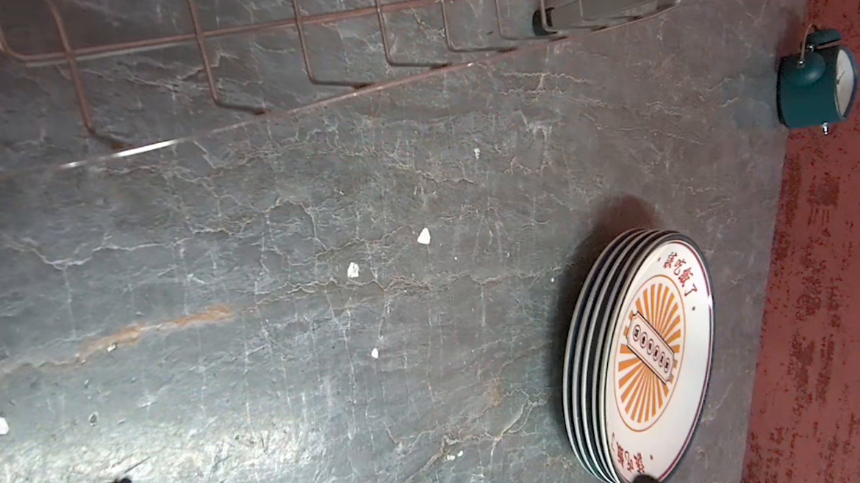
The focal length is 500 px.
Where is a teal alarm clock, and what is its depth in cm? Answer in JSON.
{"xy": [818, 75], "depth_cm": 55.8}
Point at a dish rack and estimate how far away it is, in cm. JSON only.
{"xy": [445, 30], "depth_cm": 26.7}
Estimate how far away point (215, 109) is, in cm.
19.6
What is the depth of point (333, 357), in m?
0.24
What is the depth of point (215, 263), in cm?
20.1
